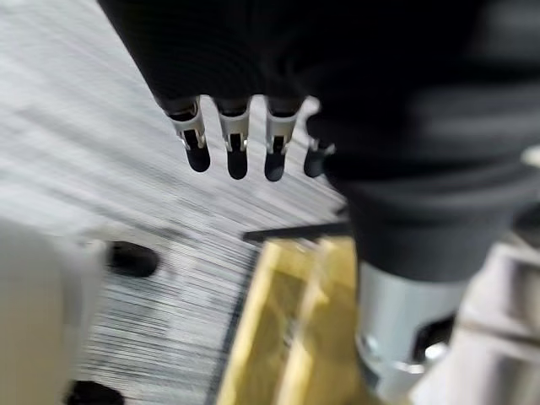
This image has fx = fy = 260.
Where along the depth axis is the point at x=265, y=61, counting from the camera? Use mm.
60
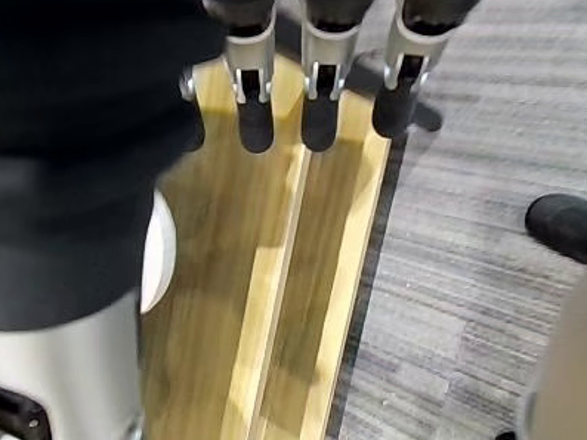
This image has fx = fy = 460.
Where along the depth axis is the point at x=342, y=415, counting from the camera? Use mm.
722
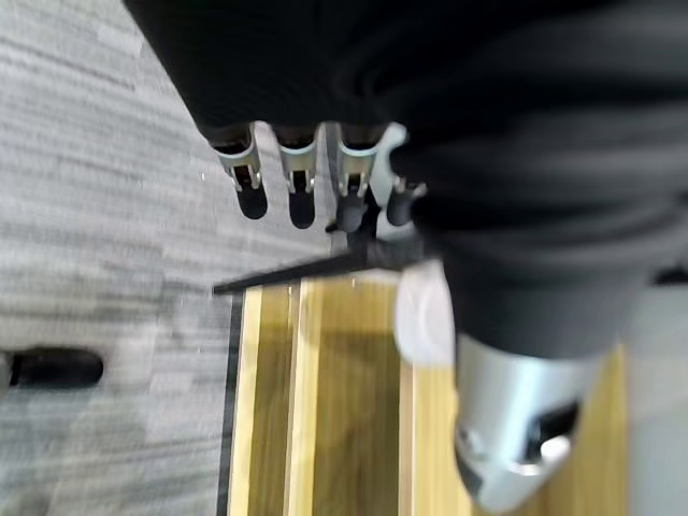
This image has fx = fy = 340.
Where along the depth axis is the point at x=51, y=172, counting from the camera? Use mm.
521
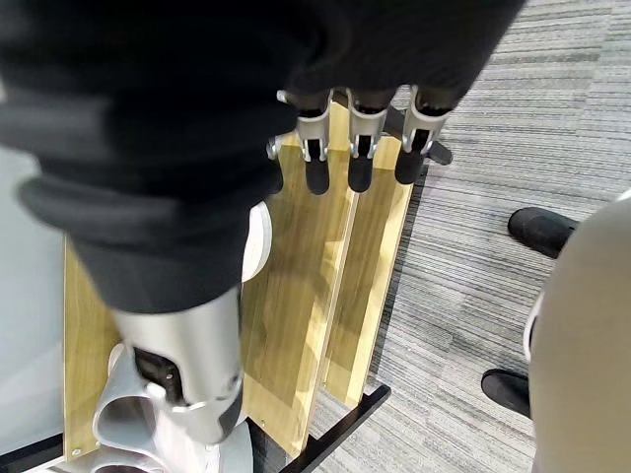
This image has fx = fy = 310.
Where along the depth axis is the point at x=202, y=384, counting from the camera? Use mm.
62
